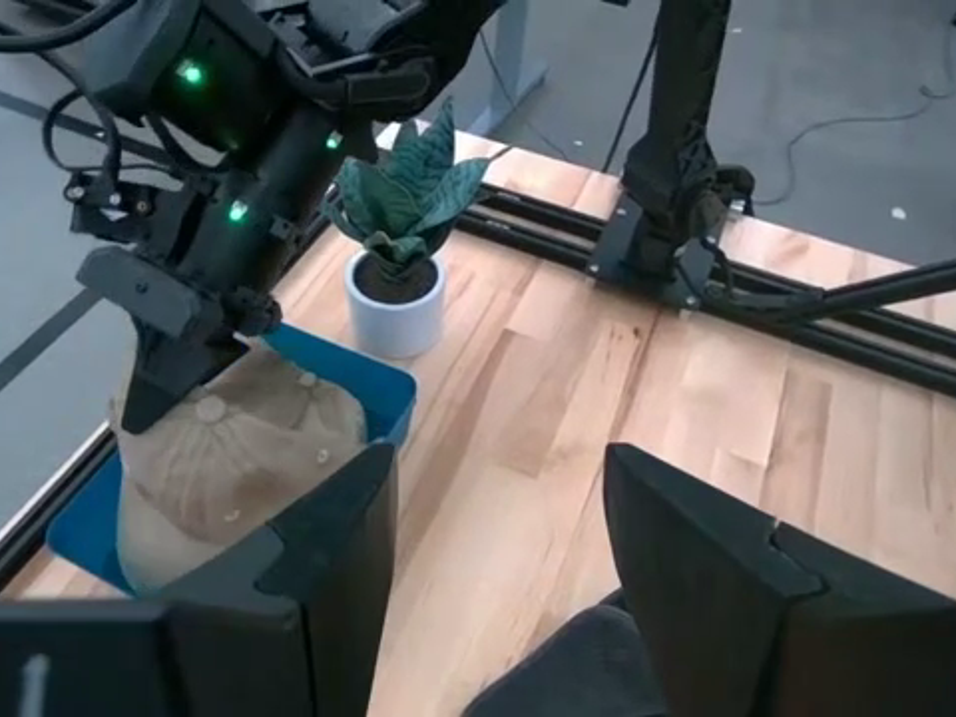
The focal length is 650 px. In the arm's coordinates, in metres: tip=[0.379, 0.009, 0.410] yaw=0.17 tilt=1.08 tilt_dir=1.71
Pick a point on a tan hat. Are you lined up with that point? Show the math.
Tan hat: pixel (234, 469)
Going straight down, the gripper lands: below the picture
Offset right in the picture: about -0.118 m
Offset up in the picture: about 0.136 m
Picture right, in the arm's axes = (cos(yaw), sin(yaw)) = (cos(0.17), sin(0.17)) = (0.986, 0.169)
Picture up, in the arm's axes = (-sin(yaw), cos(yaw)) = (-0.169, 0.986)
Move = offset right * picture right + offset up * picture up = -0.118 * (0.986, 0.169) + 0.136 * (-0.169, 0.986) = (-0.139, 0.114) m
Target = tip + move = (0.379, 0.009) + (-0.139, 0.114) = (0.240, 0.123) m
Distance to move = sqrt((-0.139)^2 + 0.114^2) = 0.180 m
Lined up (within 0.02 m)? 0.180 >= 0.02, so no
